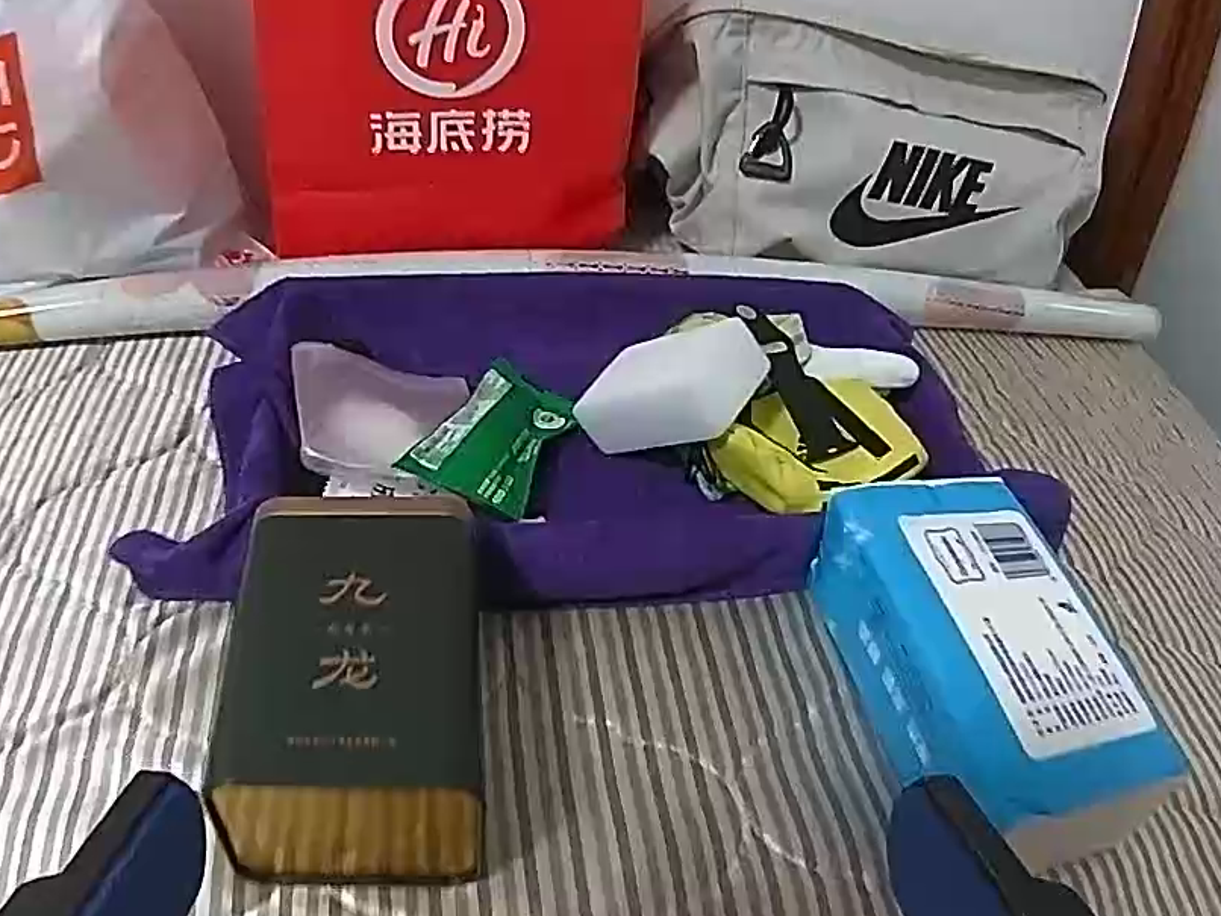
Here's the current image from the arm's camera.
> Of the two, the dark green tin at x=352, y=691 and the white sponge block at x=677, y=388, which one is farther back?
The white sponge block is further away.
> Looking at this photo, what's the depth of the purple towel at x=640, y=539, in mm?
Estimated at 359 millimeters.
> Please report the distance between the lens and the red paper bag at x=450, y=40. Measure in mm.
It's about 479 millimeters away.
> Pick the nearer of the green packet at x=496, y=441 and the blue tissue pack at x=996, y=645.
It's the blue tissue pack.
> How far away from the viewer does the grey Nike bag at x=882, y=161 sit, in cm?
Close to 53.2 centimeters.
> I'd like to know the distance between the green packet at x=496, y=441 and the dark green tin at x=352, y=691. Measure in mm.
They're about 172 millimeters apart.
